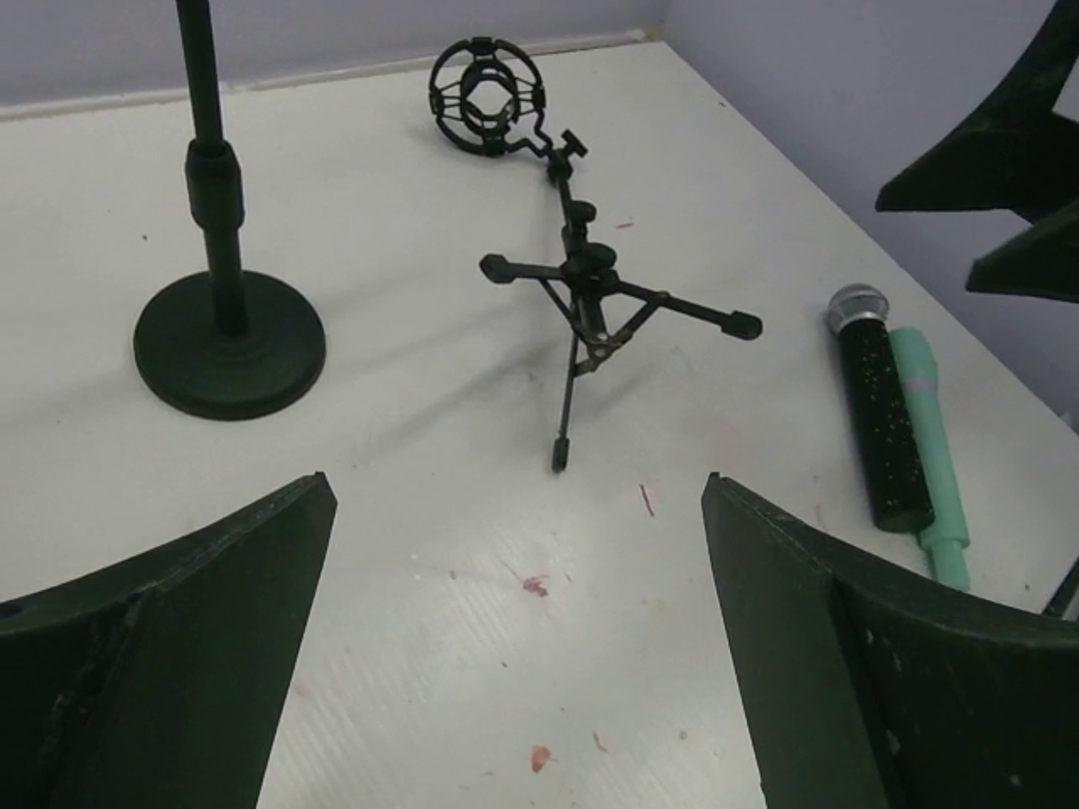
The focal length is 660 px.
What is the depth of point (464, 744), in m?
0.34
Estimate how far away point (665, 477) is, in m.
0.47
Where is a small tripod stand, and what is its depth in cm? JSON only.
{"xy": [585, 273], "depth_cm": 42.7}
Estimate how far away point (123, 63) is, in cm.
49.7
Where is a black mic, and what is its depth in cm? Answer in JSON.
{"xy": [901, 504], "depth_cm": 48.3}
